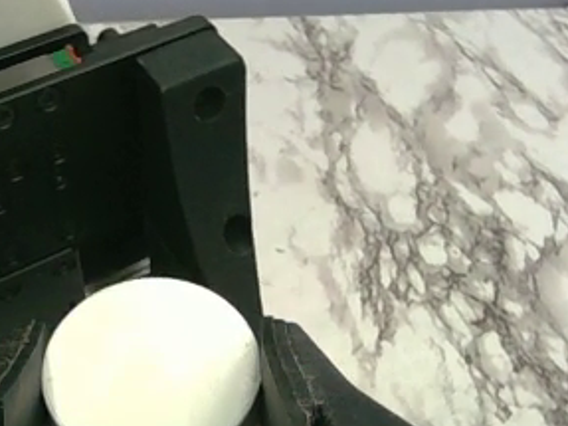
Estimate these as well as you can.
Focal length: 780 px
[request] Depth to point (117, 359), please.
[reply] around 13.1 centimetres
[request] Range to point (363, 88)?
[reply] around 70.9 centimetres
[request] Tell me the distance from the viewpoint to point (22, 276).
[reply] around 18.2 centimetres
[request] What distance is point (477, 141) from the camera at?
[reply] around 69.2 centimetres
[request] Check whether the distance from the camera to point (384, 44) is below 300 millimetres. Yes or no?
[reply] no
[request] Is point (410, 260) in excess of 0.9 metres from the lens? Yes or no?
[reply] no
